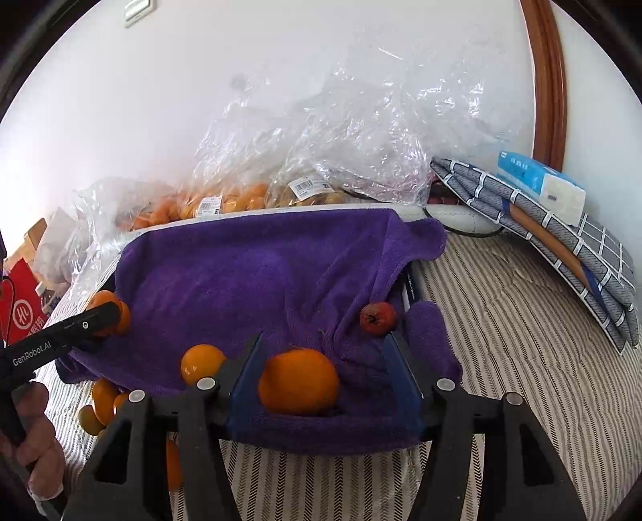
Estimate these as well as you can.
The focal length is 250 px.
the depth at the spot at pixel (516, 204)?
18.8 cm
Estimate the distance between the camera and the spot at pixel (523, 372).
12.5 cm
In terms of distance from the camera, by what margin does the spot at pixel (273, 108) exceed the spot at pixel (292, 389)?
21.6 cm
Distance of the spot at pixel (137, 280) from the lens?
24.2 cm
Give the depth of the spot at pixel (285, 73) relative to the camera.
29.5 cm
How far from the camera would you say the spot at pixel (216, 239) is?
27.1 cm
